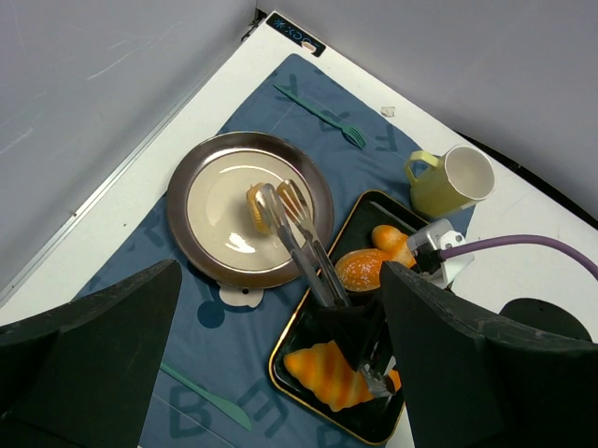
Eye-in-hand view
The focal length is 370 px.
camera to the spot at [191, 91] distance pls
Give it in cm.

56.0

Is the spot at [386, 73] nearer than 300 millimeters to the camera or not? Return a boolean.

False

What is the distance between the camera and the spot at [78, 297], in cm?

42.8

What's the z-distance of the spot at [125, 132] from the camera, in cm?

49.4

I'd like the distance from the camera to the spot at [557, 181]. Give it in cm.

68.9

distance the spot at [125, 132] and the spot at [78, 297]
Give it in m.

0.223

